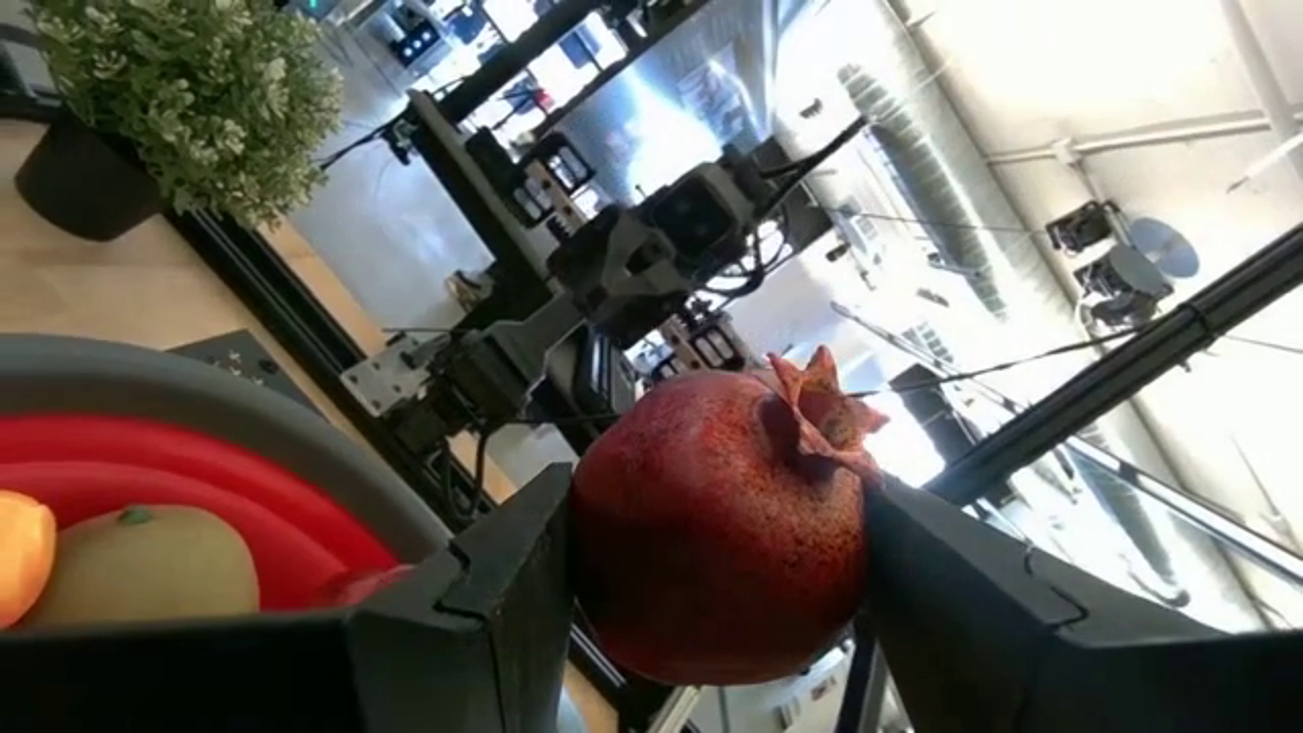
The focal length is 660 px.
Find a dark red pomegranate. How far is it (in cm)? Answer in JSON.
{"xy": [717, 499], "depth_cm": 8.5}
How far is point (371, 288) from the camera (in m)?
2.741
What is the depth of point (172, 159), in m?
0.401
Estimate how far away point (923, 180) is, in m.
4.272
